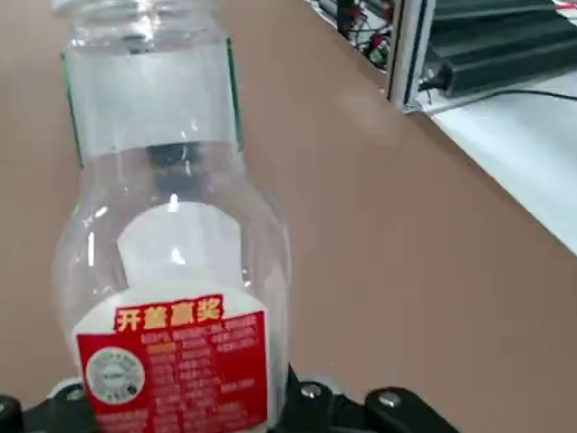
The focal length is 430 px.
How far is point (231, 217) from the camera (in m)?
0.104
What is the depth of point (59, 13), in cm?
10.6
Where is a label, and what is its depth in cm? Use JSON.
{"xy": [179, 372], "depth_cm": 8.9}
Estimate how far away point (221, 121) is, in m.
0.111
